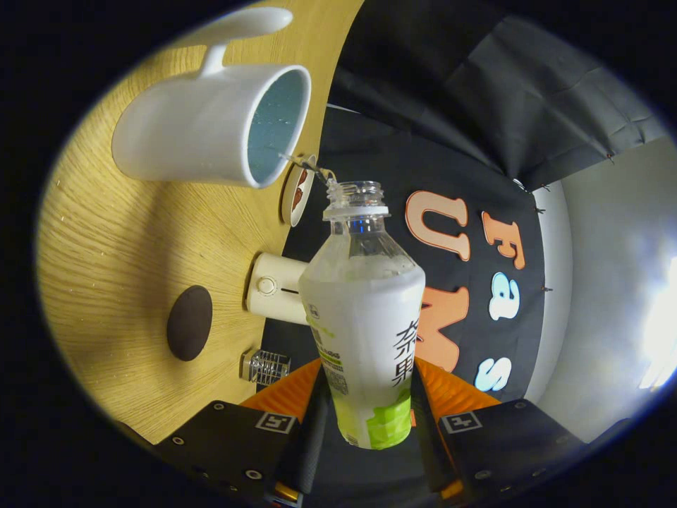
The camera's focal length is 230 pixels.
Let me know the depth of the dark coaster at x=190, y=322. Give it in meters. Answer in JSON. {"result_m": 0.222}
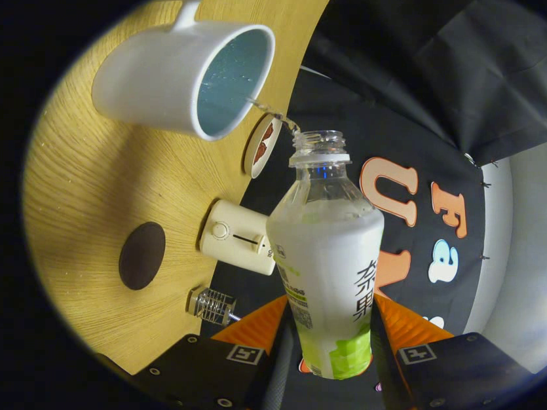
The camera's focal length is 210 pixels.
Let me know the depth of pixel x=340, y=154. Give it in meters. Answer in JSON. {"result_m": 0.090}
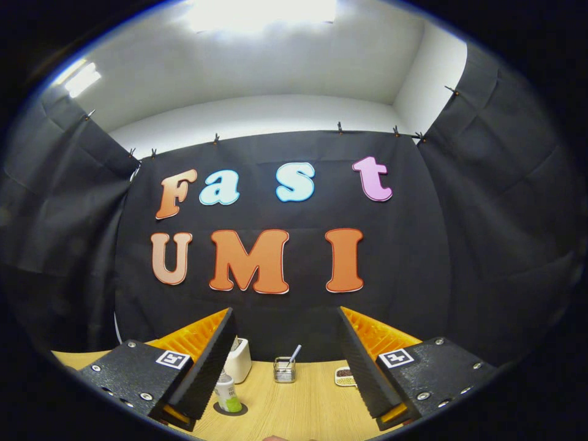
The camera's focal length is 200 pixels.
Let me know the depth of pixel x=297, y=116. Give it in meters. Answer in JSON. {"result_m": 1.804}
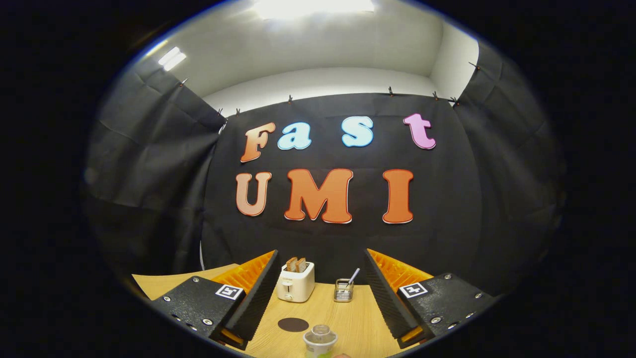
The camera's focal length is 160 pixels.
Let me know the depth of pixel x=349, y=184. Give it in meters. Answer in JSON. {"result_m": 0.815}
